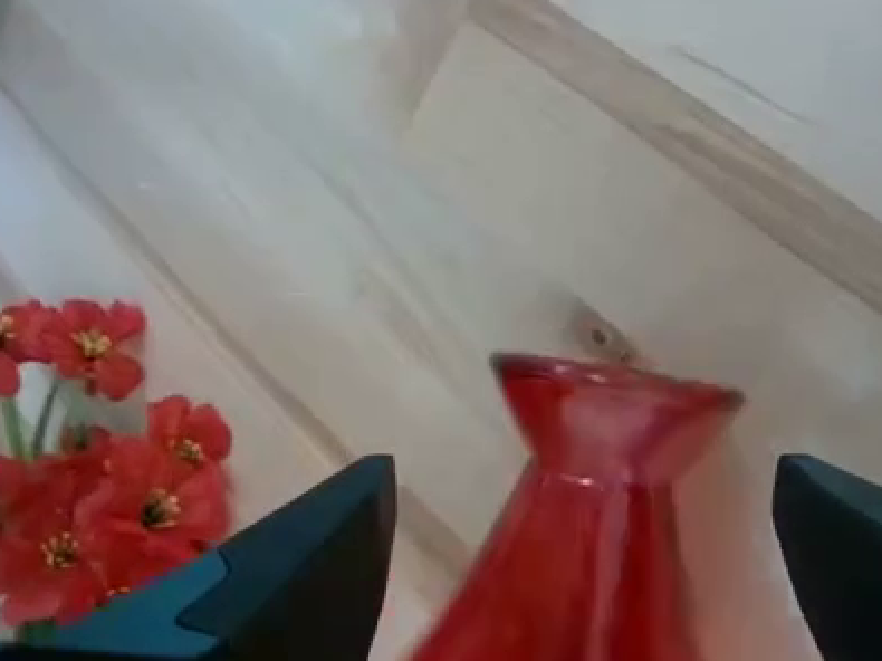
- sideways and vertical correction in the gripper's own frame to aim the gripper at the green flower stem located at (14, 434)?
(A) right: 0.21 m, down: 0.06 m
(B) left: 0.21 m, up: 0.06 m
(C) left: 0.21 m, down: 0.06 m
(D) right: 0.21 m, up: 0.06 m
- (C)
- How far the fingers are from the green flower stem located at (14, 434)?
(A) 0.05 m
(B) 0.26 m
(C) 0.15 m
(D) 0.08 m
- (B)
